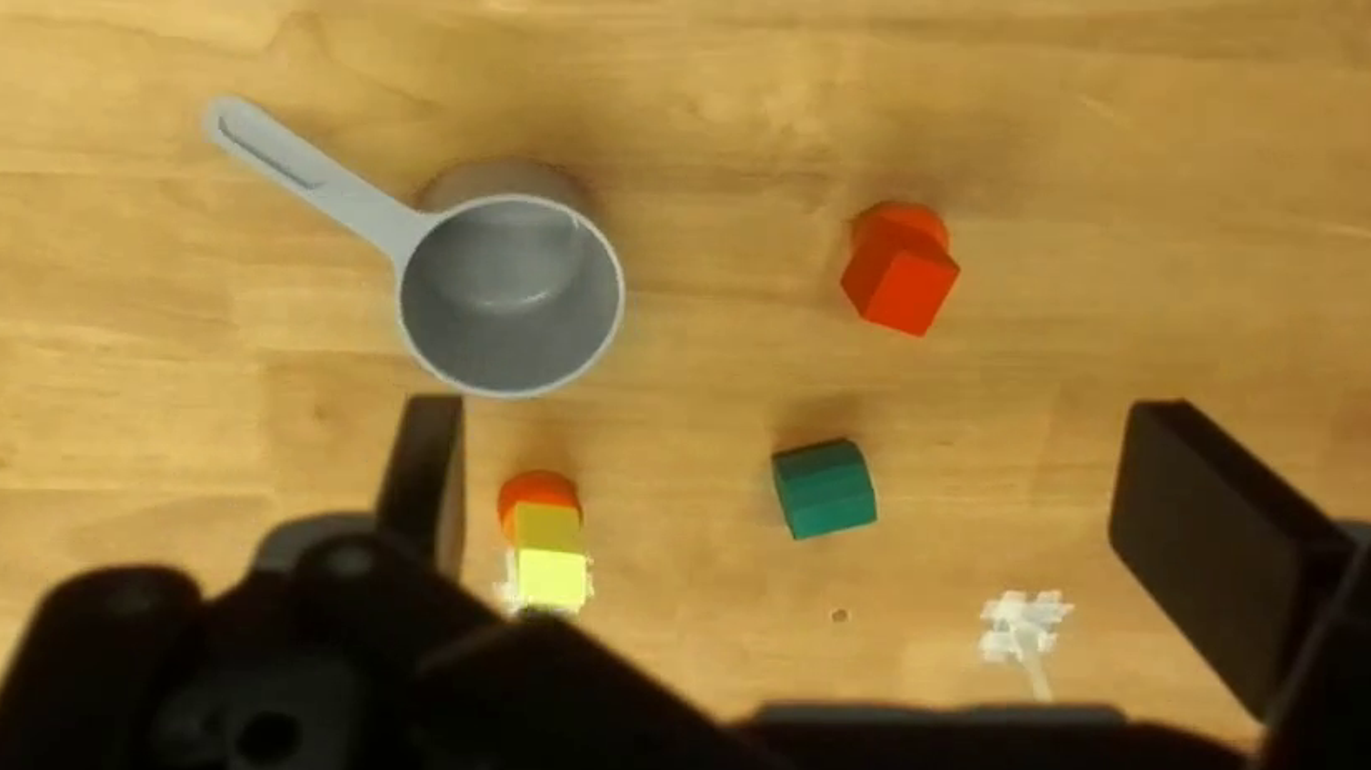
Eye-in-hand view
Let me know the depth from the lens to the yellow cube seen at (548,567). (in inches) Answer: Measured from the camera, the yellow cube seen at (548,567) is 20.5 inches away.
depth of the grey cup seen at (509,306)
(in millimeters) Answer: From the lens, the grey cup seen at (509,306) is about 519 millimeters away.
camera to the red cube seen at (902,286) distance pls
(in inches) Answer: Seen from the camera, the red cube seen at (902,286) lies at a depth of 18.6 inches.
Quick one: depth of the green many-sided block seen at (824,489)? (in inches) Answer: The distance between the lens and the green many-sided block seen at (824,489) is 21.5 inches.
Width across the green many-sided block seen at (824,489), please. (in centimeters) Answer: Measured across, the green many-sided block seen at (824,489) comes to 4.3 centimeters.
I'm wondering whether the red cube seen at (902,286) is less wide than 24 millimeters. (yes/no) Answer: No
